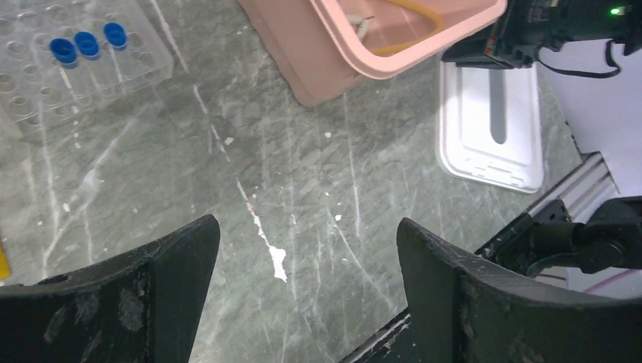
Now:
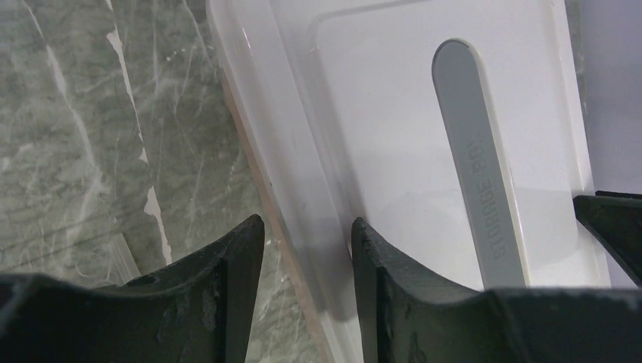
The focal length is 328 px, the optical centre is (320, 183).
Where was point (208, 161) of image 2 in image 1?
out of view
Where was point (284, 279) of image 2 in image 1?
[265, 56]
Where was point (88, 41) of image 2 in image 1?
out of view
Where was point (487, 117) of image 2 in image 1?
out of view
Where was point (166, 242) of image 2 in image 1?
[163, 20]
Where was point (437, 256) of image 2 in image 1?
out of view
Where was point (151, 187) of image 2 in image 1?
out of view
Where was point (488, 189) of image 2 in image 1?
out of view
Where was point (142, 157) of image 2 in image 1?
out of view
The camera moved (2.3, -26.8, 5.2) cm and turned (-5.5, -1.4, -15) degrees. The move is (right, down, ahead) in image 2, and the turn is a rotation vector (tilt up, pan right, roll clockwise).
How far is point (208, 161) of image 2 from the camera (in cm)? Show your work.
In image 1: out of view, so can't triangulate
Depth ~ 25.9 cm
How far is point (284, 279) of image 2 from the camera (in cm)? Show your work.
In image 1: (265, 56)
Lens distortion: small
Corrected for the turn = (265, 56) rotated by (5.5, 1.4, 15) degrees = (311, 10)
Shift in y = 10 - 279 = -269 px
Pixels from centre = 10 - 183 = -173 px
Depth = (focal length * move down - pixels from centre * move ahead) / shift = (328 * (-26.8) - (-173) * 5.2) / (-269) = (-8790.4 - (-899.6)) / (-269) = -7890.8 / (-269) = 29.3 cm
